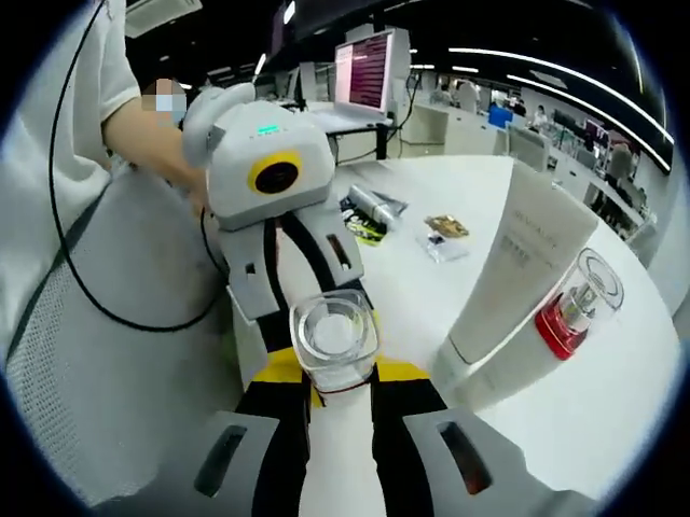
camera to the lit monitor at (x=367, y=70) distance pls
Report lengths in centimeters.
44.4
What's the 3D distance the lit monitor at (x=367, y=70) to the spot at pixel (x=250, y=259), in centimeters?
59.8
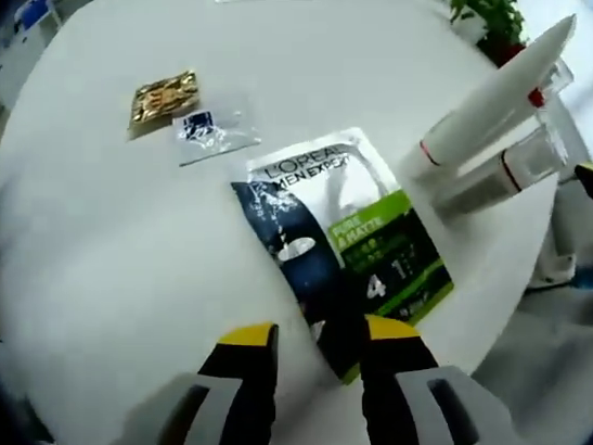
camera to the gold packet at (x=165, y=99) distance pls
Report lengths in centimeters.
15.7
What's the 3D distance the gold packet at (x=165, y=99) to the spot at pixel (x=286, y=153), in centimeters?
12.4
